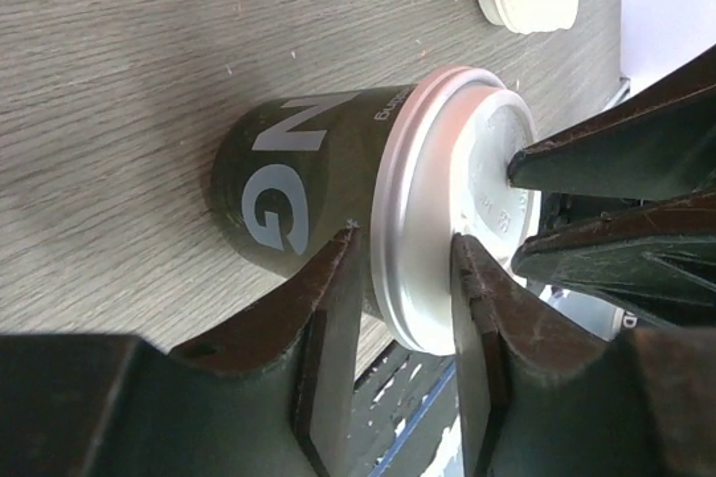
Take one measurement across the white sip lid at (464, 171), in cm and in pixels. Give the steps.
Actual size ≈ 8.4 cm
Opposite edges: (419, 351), (489, 73)
Apparent size = √((489 - 419)² + (351 - 73)²) = 287 px
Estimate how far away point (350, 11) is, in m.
0.266
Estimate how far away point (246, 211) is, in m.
0.193
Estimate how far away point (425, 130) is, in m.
0.149
